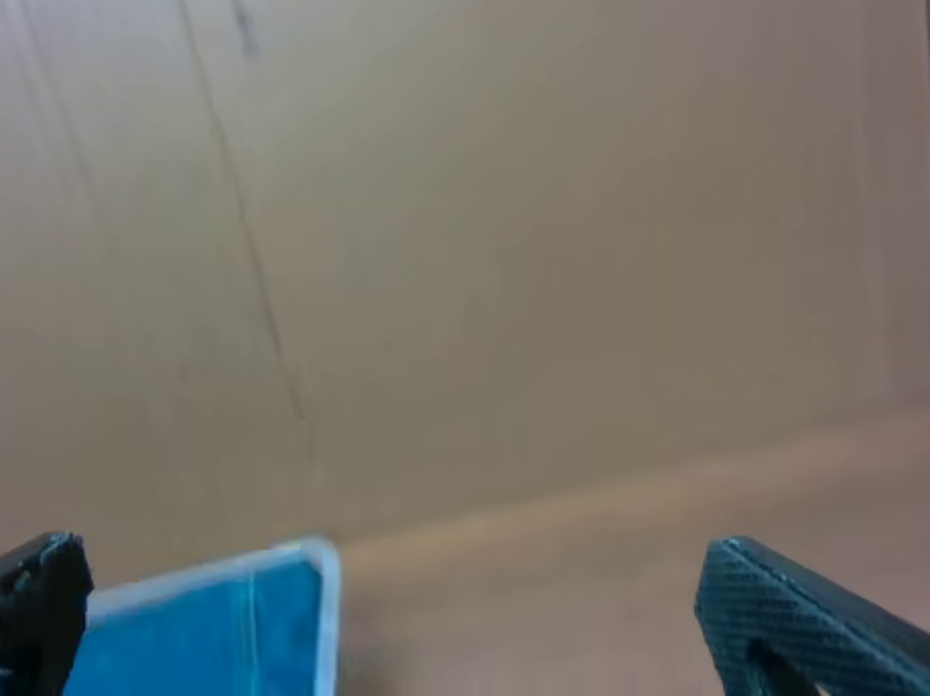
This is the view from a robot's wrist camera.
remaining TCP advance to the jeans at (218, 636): 24 cm
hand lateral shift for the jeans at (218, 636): left 12 cm
